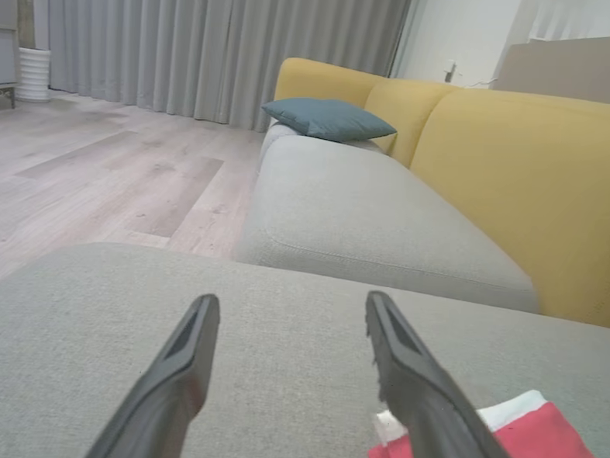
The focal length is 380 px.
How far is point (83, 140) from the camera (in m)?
2.123
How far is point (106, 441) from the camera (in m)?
0.062
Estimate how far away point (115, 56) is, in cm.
331.2
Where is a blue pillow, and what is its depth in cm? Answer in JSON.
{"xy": [329, 118], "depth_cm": 164.1}
